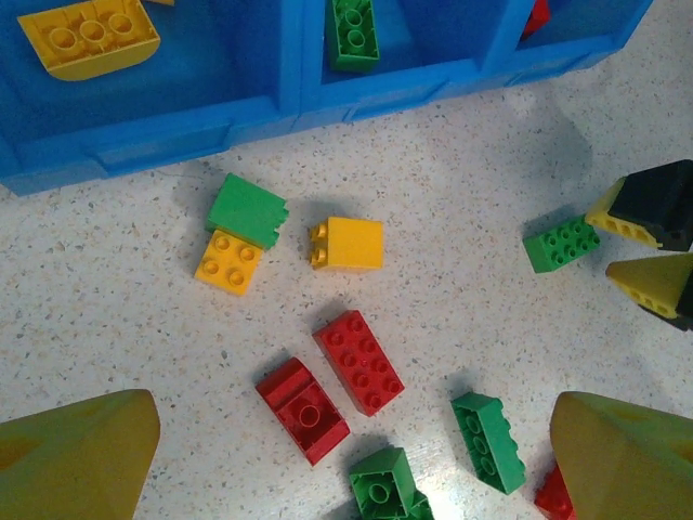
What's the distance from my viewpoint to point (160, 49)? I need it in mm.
About 272 mm from the camera.
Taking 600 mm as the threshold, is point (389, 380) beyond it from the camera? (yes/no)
no
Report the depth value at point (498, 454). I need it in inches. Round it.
11 in.
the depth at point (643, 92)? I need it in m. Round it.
Close to 0.45 m.
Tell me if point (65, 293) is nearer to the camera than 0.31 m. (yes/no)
yes
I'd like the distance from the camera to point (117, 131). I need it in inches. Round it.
Estimated at 8 in.
